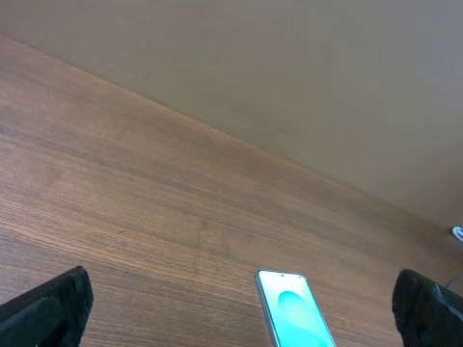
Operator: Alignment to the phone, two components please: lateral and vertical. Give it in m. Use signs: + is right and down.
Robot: (0.050, 0.203)
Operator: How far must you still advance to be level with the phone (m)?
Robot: 0.151
